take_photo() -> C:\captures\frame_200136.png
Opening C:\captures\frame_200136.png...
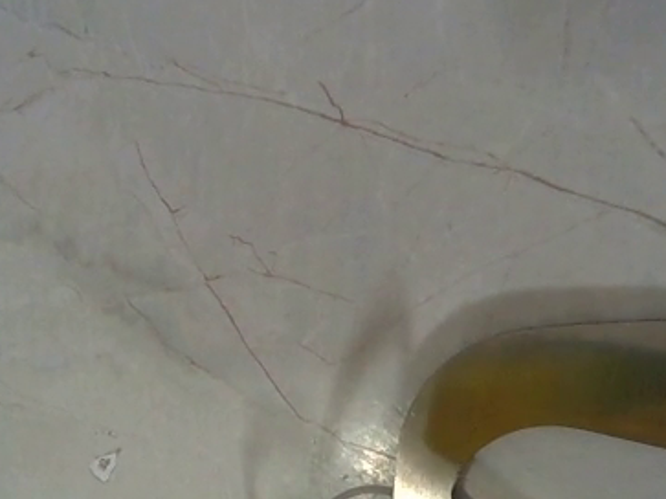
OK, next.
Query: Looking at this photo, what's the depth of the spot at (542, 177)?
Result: Somewhere near 10.2 centimetres.
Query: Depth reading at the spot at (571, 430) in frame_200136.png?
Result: Depth: 10.3 centimetres.
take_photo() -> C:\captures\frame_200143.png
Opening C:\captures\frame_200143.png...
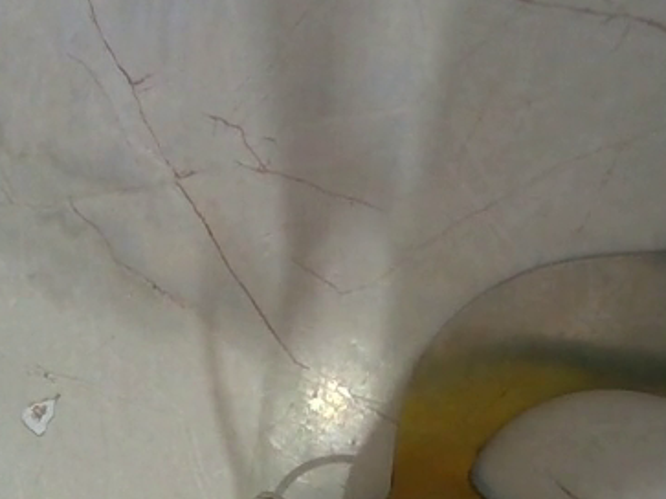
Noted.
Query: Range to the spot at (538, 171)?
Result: Estimated at 7.9 centimetres.
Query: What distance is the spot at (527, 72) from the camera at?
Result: About 7.9 centimetres from the camera.
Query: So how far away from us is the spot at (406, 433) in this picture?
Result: Around 9.0 centimetres.
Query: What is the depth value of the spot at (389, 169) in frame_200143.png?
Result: Maybe 8.7 centimetres.
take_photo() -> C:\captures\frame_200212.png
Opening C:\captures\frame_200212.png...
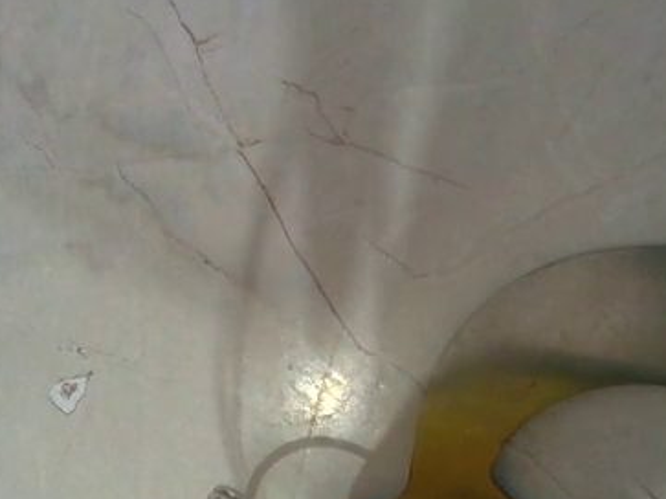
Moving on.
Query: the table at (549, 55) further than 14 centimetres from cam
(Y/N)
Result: N.
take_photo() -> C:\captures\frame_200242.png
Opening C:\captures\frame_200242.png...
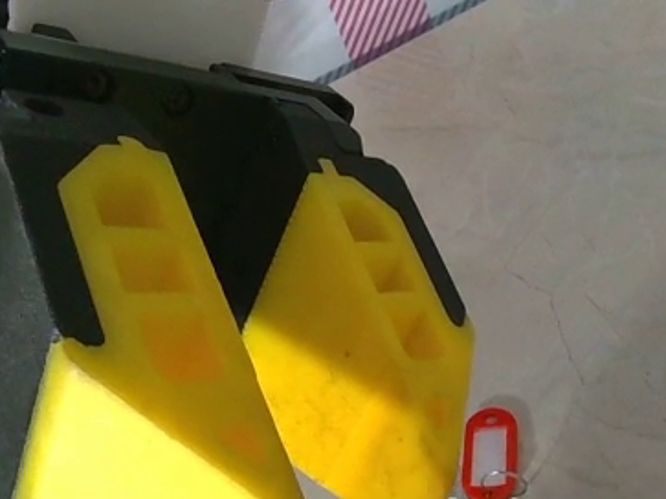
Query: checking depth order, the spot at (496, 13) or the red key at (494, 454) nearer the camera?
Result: Going with the red key at (494, 454).
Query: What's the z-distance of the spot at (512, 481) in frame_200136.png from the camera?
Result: I'd estimate 10.8 centimetres.
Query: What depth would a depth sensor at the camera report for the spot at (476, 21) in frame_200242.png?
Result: 64.6 centimetres.
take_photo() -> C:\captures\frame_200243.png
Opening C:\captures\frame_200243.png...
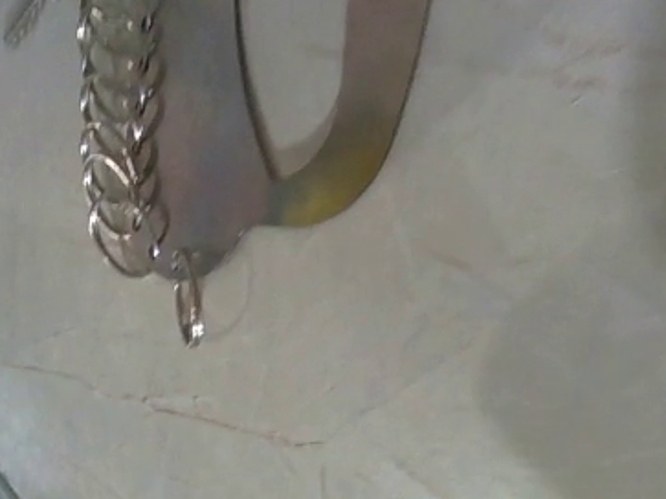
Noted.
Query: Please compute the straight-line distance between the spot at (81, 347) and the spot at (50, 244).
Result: Straight line: 3.3 centimetres.
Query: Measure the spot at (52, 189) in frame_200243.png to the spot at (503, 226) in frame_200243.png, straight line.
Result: About 14.0 centimetres apart.
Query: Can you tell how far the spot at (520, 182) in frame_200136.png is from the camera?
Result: It's about 10.4 centimetres away.
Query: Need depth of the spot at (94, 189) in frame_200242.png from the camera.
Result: About 10.1 centimetres from the camera.
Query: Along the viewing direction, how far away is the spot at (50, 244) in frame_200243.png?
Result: About 20.8 centimetres.
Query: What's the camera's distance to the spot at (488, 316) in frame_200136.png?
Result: 10.8 centimetres.
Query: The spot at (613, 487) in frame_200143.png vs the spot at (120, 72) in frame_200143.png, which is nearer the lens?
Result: The spot at (613, 487) in frame_200143.png is closer.
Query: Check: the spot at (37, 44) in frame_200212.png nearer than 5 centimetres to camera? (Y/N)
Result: N.
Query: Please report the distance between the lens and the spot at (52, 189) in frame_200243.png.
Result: I'd say 20.9 centimetres.
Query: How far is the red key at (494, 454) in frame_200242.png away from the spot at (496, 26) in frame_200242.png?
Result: Around 42.4 centimetres, point to point.
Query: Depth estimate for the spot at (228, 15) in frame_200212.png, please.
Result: Its depth is about 9.5 centimetres.
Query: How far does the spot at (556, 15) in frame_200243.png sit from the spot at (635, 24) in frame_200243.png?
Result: Somewhere around 1.3 centimetres.
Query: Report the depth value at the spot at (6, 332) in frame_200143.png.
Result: Maybe 12.3 centimetres.
